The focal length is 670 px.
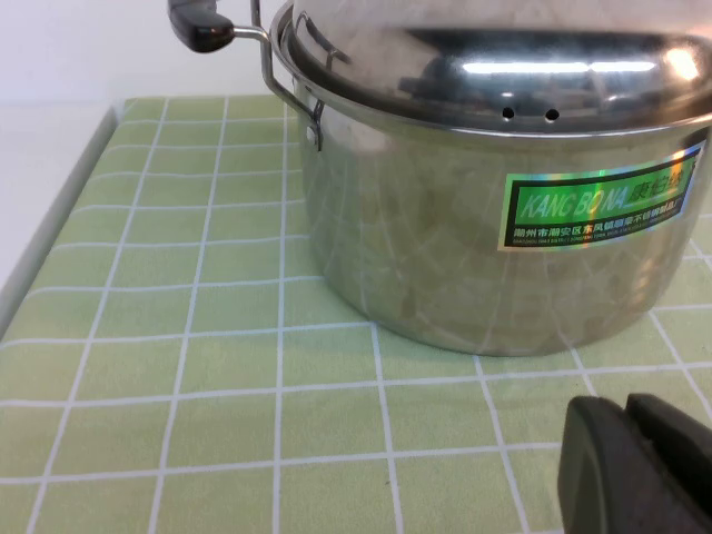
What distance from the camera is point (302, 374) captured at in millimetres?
322

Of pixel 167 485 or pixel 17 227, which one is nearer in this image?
pixel 167 485

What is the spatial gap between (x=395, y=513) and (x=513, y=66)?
173 mm

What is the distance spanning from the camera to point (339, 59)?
27.0 centimetres

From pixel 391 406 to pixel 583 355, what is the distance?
0.098 meters

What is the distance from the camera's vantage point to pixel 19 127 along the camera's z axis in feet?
1.775

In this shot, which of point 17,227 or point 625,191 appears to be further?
point 17,227

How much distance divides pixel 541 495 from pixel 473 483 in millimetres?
27

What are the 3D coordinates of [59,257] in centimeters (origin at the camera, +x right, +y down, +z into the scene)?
(-17.3, -1.1, 40.1)

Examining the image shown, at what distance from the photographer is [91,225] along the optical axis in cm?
42.6

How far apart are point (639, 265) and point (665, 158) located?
59mm

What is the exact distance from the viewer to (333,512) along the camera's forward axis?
26.4cm

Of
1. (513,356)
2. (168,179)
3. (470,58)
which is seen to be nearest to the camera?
(470,58)

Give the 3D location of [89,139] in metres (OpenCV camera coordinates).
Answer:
(-0.200, -0.104, 0.516)

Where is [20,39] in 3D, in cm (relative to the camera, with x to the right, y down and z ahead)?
(-27.5, -19.7, 56.3)

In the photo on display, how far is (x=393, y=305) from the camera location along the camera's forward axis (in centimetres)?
32.6

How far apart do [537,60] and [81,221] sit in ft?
1.009

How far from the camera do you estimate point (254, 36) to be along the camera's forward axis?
27.2cm

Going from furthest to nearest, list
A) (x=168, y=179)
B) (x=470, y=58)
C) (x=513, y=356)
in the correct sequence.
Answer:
1. (x=168, y=179)
2. (x=513, y=356)
3. (x=470, y=58)

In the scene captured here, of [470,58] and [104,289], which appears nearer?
[470,58]

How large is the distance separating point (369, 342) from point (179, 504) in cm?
11.8

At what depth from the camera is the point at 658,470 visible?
86 mm

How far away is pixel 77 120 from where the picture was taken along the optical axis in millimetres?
550
